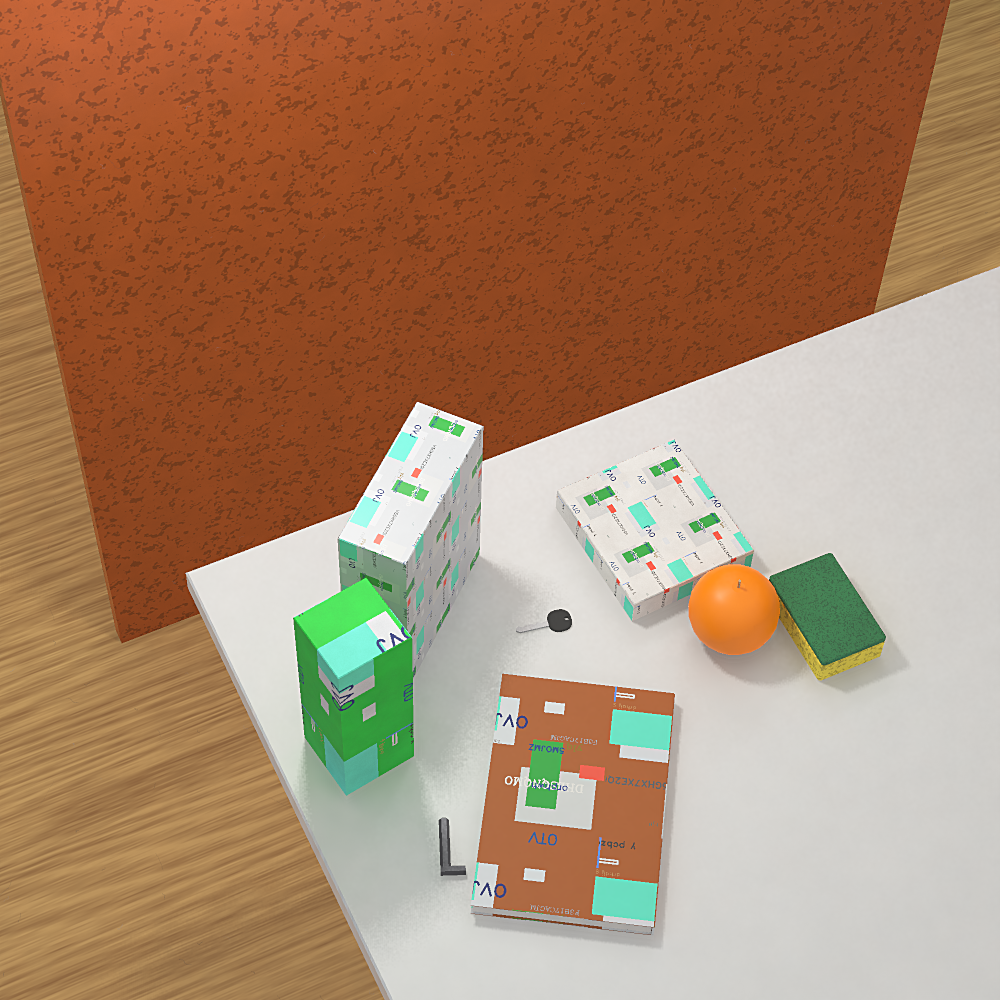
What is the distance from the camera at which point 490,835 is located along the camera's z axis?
197.0 centimetres

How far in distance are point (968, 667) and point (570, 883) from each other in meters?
0.429

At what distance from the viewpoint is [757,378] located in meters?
2.277

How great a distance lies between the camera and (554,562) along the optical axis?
7.049 ft

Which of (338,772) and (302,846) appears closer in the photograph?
(338,772)

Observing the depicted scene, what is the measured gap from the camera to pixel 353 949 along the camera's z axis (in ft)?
8.527

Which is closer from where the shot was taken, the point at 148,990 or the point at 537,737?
the point at 537,737

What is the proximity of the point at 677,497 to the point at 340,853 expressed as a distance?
46.5cm

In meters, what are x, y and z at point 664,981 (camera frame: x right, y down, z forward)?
(0.136, 0.398, 1.916)

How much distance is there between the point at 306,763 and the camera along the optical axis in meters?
2.023

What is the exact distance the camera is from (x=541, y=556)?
2152mm

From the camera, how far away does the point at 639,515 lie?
7.036 ft

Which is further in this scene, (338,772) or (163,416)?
(163,416)

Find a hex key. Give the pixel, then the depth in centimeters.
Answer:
(445, 851), 197.0 centimeters

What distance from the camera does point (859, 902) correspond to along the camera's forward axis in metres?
1.960

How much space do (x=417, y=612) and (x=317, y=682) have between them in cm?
13.4

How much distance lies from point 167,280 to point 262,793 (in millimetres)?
676

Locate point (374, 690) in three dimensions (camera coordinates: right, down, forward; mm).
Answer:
(-102, 156, 1893)
